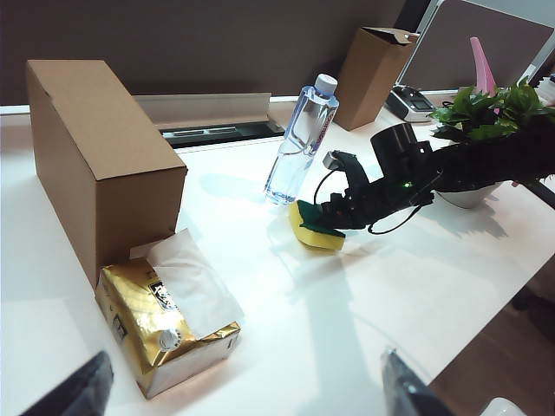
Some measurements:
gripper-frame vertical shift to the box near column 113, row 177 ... Down by 7.2 centimeters.
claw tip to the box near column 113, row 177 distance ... 31.6 centimeters.
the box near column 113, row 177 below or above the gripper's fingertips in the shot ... Above.
